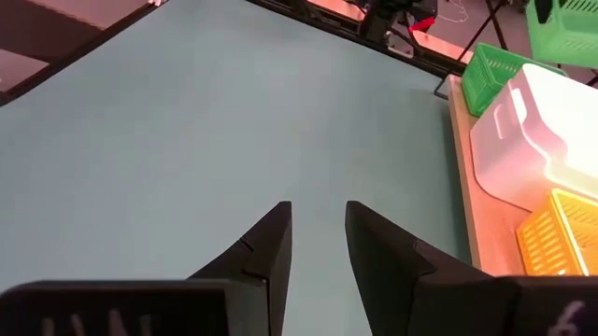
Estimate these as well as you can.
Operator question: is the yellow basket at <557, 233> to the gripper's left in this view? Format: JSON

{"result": false}

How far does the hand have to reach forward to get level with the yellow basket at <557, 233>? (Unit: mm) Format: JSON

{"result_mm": 135}

